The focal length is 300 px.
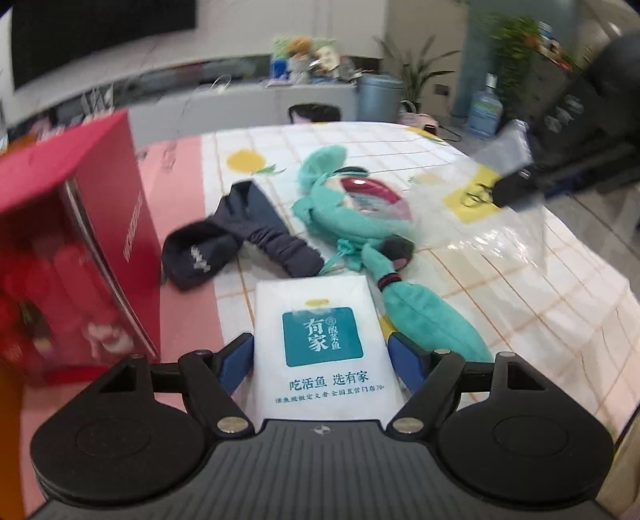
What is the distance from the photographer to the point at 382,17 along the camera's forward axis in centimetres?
140.0

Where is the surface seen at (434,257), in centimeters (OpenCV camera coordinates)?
(9.1, -0.8, 22.8)

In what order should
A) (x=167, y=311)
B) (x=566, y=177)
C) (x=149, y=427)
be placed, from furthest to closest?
(x=167, y=311), (x=566, y=177), (x=149, y=427)

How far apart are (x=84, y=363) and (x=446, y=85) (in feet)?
8.498

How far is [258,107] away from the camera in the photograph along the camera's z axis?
1376mm

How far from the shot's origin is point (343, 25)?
1384 millimetres

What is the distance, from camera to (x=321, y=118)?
120.8 centimetres

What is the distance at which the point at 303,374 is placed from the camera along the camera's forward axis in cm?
12.4

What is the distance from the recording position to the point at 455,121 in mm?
2110

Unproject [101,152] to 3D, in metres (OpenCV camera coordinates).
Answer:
(-0.097, -0.050, 0.098)

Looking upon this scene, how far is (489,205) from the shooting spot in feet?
0.537

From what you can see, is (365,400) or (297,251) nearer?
(365,400)

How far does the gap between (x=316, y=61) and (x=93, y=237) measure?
1.786 meters

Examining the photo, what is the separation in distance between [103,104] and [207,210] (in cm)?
162.4

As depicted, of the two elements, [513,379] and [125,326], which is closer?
[513,379]

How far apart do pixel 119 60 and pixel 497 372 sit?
6.269ft

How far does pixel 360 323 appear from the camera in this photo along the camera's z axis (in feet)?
0.470

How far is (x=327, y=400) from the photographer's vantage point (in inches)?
4.64

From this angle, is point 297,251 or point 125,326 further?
point 297,251

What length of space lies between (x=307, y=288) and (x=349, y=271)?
0.055 meters

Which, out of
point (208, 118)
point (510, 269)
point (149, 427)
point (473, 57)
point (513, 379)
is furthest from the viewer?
point (473, 57)

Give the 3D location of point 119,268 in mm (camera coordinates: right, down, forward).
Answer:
(-92, 1, 114)

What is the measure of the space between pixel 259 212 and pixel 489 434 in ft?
0.751
